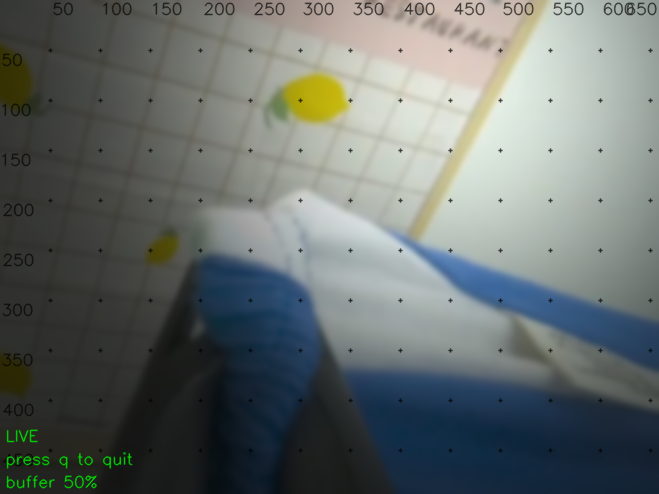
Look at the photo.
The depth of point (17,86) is 45.8 cm.
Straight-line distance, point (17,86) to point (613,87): 86.8 cm.
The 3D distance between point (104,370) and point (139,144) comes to 29.0 cm.
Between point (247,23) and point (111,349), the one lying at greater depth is point (111,349).
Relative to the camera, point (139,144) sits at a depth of 53.1 cm.
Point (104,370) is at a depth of 66.3 cm.
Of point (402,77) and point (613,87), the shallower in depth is point (402,77).
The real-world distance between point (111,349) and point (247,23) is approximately 39.0 cm.
